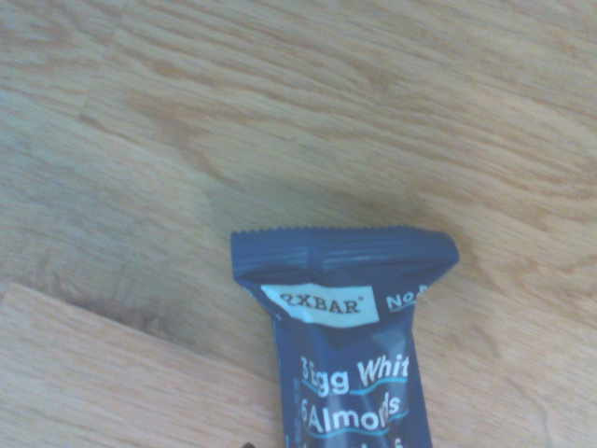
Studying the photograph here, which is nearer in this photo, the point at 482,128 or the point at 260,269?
the point at 260,269

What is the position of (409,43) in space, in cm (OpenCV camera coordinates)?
(3.4, -5.4, 17.5)

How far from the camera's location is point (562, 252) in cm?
17.7

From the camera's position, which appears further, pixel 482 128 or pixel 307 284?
pixel 482 128

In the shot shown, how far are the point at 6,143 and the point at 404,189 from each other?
11.9 cm

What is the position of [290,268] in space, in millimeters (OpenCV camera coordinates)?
(-2, 14, 154)

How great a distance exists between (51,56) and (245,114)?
0.059 metres

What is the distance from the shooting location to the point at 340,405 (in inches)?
5.66

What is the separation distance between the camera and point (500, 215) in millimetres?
176

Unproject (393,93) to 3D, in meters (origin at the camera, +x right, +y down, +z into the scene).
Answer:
(0.029, -0.038, 0.175)

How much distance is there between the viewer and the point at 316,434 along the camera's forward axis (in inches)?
5.72

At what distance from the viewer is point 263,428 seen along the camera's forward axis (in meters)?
0.167

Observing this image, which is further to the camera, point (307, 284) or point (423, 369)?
point (423, 369)

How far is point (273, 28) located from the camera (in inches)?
6.79

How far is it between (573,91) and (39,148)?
16.3 cm

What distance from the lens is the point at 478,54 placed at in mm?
177

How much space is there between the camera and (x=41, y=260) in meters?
0.166

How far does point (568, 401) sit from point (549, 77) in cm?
10.0

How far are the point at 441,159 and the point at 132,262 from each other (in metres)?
0.099

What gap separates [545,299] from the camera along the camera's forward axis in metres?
0.176

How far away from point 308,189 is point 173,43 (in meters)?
0.059
